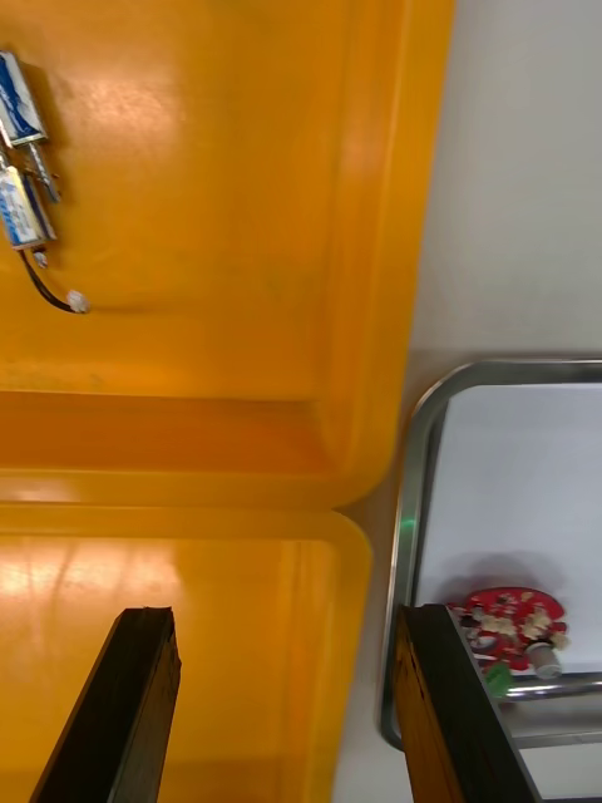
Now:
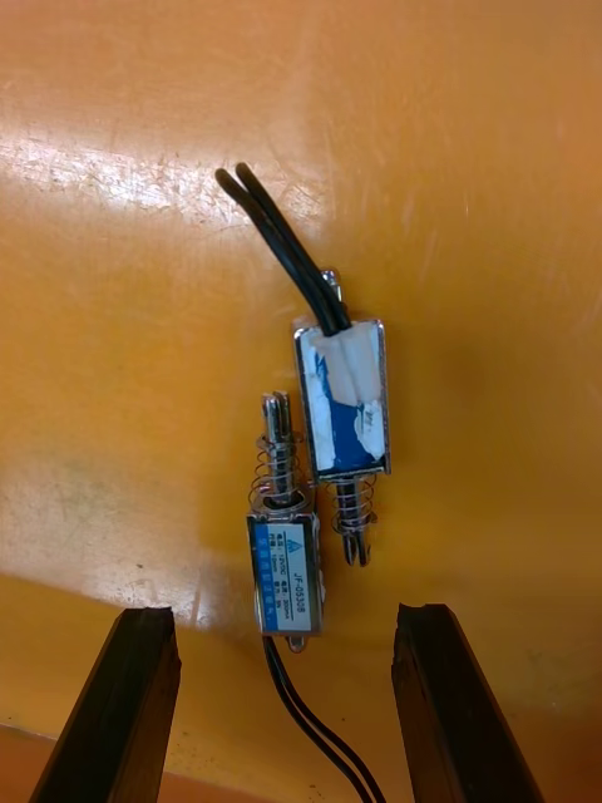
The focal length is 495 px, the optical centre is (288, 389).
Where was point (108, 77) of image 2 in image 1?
out of view
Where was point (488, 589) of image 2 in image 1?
[140, 217]
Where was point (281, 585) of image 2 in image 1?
[12, 213]
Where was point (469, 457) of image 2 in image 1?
[104, 138]
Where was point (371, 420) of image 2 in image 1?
[27, 108]
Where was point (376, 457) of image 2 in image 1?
[37, 130]
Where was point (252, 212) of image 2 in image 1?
out of view
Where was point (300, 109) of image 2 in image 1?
out of view
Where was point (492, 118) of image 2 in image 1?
out of view
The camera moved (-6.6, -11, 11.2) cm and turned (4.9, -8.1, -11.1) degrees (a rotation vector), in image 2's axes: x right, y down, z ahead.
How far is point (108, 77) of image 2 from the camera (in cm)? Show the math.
Match in image 1: out of view, so can't triangulate
Depth by eye ≈ 9.3 cm
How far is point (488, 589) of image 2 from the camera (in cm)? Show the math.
Match in image 1: (140, 217)
Lens distortion: small
With the camera's turn undone = (140, 217) rotated by (-4.9, 8.1, 11.1) degrees = (246, 250)
Disparity in y = 250 - 589 = -339 px
Pixels from centre = 250 - 389 = -139 px
Depth = (focal length · move down - pixels from centre · move ahead) / disparity = (495 · (-11) - (-139) · 11.2) / (-339) = (-5445 - (-1556.8)) / (-339) = -3888.2 / (-339) = 11.5 cm
